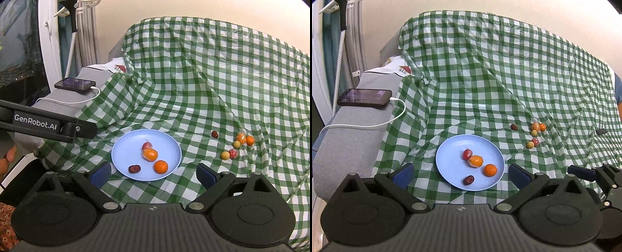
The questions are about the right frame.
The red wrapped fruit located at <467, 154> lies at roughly 40.7 cm from the camera.
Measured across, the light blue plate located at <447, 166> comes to 19.7 cm.
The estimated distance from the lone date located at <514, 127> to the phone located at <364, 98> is 52.9 cm.
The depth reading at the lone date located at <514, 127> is 55.1 cm.
